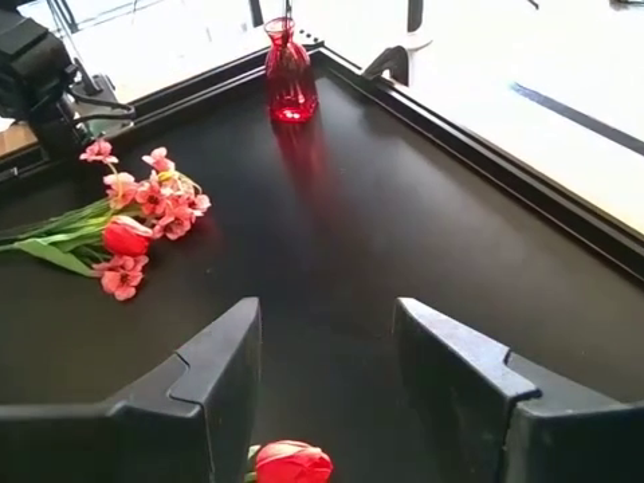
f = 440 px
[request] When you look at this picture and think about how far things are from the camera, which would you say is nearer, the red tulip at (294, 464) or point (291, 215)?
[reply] The red tulip at (294, 464).
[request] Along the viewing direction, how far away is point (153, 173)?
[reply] 450 mm.
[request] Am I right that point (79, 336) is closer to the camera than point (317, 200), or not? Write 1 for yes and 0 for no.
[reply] 1
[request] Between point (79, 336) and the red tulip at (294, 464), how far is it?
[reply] 230 mm.
